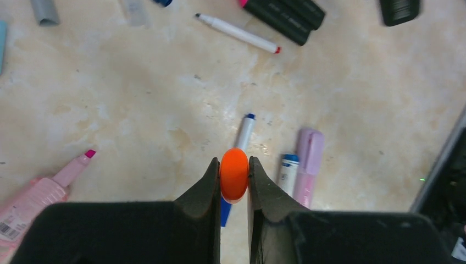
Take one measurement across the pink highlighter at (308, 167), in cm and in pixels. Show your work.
Actual size ≈ 2.1 cm
Edges: (298, 166), (319, 169)
Size in pixels = √((319 - 298)² + (169 - 166)²) = 21 px
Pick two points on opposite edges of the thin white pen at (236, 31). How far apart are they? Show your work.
Actual size ≈ 8.6 cm
Edges: (196, 14), (280, 51)
Size in pixels = √((280 - 196)² + (51 - 14)²) = 92 px
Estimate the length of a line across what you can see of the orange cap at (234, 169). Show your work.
Actual size ≈ 2.8 cm
Edges: (234, 148), (234, 203)
Size in pixels = 203 - 148 = 55 px
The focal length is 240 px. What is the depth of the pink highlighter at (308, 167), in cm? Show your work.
Distance from the camera = focal length × actual size / size in pixels = 240 × 2.1 / 21 = 24.0 cm
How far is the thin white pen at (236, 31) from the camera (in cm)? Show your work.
Distance from the camera = focal length × actual size / size in pixels = 240 × 8.6 / 92 = 22.4 cm
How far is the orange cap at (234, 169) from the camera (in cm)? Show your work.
Distance from the camera = focal length × actual size / size in pixels = 240 × 2.8 / 55 = 12.2 cm
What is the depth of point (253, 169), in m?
0.121
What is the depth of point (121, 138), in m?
0.193
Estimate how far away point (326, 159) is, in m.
0.260
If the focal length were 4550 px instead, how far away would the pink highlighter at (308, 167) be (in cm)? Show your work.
Distance from the camera = focal length × actual size / size in pixels = 4550 × 2.1 / 21 = 455.0 cm
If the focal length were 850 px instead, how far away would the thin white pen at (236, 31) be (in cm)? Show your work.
Distance from the camera = focal length × actual size / size in pixels = 850 × 8.6 / 92 = 79.5 cm
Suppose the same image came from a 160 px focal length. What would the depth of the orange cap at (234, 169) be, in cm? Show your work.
Distance from the camera = focal length × actual size / size in pixels = 160 × 2.8 / 55 = 8.1 cm
